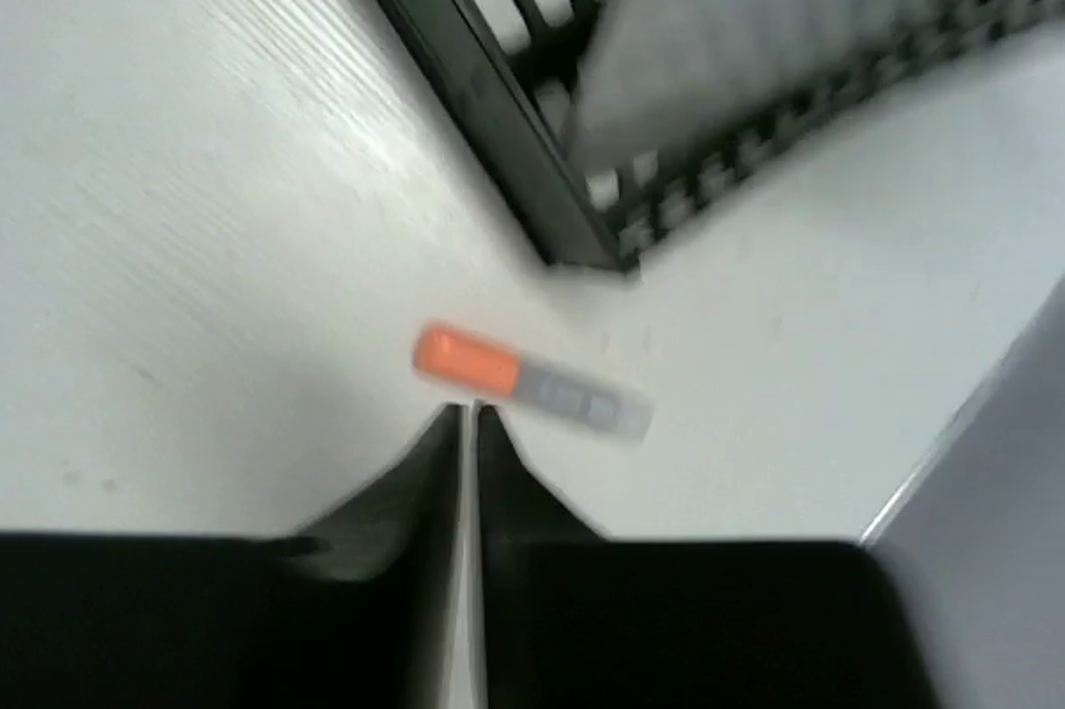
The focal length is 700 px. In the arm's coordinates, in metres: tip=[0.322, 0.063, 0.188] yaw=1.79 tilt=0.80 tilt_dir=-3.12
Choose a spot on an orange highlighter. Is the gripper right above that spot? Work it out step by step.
Orange highlighter: at (453, 356)
Spot straight below the gripper: (408, 335)
Offset right in the image ≈ 0.018 m
Offset up in the image ≈ -0.009 m
Image right, in the arm's axes = (cos(yaw), sin(yaw)) = (cos(1.79), sin(1.79)) = (-0.217, 0.976)
Image up, in the arm's axes = (-sin(yaw), cos(yaw)) = (-0.976, -0.217)
Move = offset right × image right + offset up × image up = 0.018 × (-0.217, 0.976) + (-0.009) × (-0.976, -0.217) = (0.005, 0.020) m
Target = tip + move = (0.322, 0.063) + (0.005, 0.020) = (0.327, 0.083) m
Distance to move = √(0.005² + 0.020²) = 0.021 m
Lined up (within 0.02 m)? 0.021 ≥ 0.02, so no
